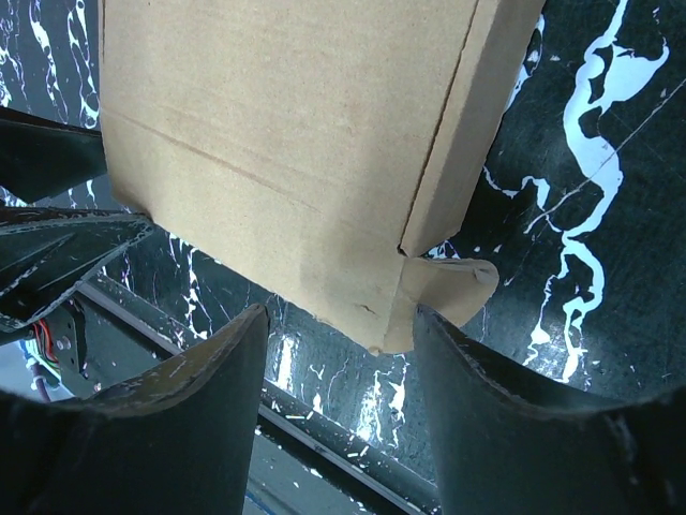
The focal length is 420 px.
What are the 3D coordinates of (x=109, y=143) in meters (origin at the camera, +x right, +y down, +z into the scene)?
(-0.121, -0.061, 0.213)

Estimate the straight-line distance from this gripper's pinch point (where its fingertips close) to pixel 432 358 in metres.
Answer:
0.041

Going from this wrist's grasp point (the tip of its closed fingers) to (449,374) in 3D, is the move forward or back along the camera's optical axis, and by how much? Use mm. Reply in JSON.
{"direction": "back", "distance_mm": 49}

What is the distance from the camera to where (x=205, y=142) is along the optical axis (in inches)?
6.83

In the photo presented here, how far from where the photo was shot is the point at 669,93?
13.1 centimetres

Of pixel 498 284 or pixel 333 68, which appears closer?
pixel 333 68

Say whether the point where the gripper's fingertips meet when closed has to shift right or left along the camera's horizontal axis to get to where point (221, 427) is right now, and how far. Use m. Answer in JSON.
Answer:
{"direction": "left", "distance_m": 0.026}

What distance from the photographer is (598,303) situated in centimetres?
15.6

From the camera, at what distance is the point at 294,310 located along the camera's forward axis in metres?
0.242

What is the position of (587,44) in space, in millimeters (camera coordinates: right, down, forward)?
(81, -73, 139)

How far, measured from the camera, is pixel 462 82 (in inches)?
4.50

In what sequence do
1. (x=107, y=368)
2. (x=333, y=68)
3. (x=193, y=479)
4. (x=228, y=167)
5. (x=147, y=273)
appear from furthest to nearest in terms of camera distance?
(x=107, y=368) > (x=147, y=273) > (x=228, y=167) > (x=333, y=68) > (x=193, y=479)

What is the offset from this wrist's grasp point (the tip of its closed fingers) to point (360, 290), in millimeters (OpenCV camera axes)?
(7, -9, 2)

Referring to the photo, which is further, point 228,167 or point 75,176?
point 75,176

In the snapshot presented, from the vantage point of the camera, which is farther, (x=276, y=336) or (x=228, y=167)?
(x=276, y=336)

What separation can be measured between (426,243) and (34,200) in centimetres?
24.8

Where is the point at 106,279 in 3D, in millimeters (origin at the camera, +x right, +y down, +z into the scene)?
(-209, 15, 362)

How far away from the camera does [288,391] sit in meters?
0.261

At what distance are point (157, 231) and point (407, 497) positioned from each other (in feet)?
0.791

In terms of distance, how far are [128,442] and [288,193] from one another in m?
0.116

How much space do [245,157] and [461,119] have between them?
0.085m

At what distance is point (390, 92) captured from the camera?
12.6 centimetres

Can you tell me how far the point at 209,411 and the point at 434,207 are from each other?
0.088m

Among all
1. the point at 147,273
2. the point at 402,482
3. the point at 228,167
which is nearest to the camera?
the point at 228,167

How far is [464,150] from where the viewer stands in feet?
0.441

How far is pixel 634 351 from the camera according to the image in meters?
0.153

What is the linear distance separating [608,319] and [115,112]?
0.232 metres
